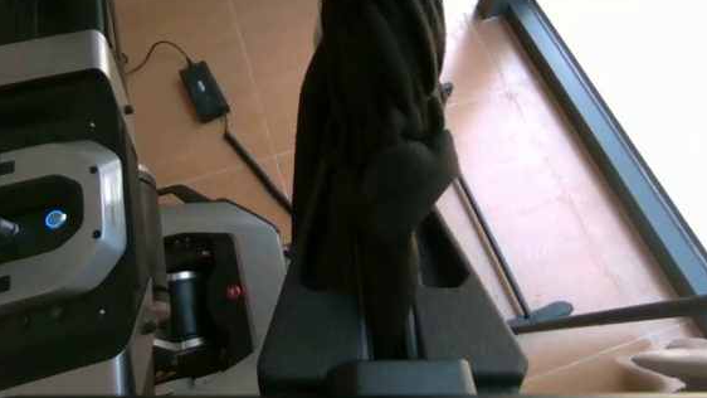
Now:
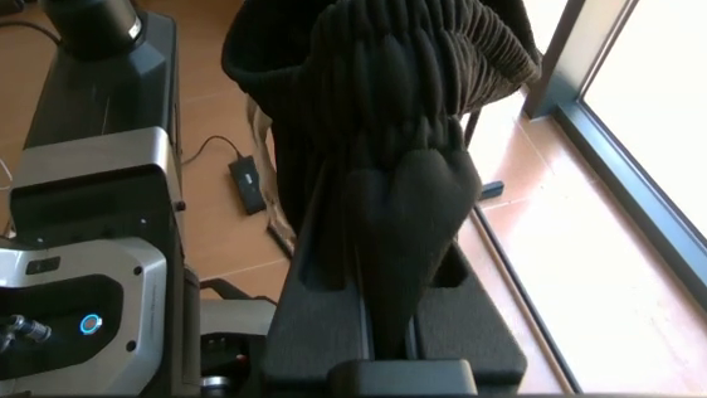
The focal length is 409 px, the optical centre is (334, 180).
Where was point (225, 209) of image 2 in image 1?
[180, 118]
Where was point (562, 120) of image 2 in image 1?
[513, 20]
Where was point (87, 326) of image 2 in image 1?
[52, 221]
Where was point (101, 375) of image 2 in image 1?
[71, 261]
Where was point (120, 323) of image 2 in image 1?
[83, 216]
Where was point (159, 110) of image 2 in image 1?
[92, 10]
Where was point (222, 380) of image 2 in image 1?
[189, 275]
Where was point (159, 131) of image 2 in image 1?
[96, 34]
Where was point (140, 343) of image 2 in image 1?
[104, 231]
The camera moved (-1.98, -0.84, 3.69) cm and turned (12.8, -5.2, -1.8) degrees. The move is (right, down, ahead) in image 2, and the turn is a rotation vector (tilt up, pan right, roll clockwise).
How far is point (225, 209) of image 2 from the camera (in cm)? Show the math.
In image 1: (180, 118)
Lens distortion: small
Without the rotation = (180, 118) rotated by (-12.8, 5.2, 1.8) degrees = (223, 206)
Disparity in y = 206 - 209 = -3 px, too small to triangulate
Estimated depth ≈ 135.4 cm
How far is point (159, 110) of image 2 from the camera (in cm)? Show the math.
In image 1: (92, 10)
Lens distortion: small
Without the rotation = (92, 10) rotated by (-12.8, 5.2, 1.8) degrees = (156, 109)
Disparity in x = 156 - 159 = -3 px, too small to triangulate
Estimated depth ≈ 43.5 cm
